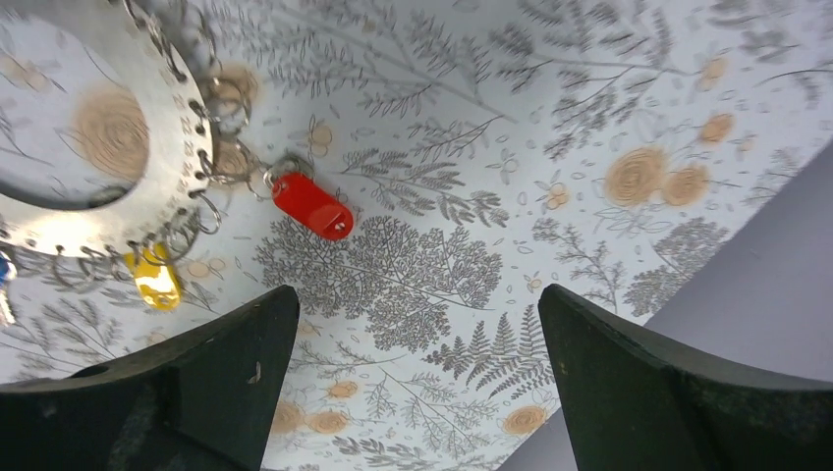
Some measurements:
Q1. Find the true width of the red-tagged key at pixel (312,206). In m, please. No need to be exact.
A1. About 0.02 metres

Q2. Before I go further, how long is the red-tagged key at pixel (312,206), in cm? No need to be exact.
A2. About 5 centimetres

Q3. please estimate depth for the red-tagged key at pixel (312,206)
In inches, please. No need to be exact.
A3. About 9 inches

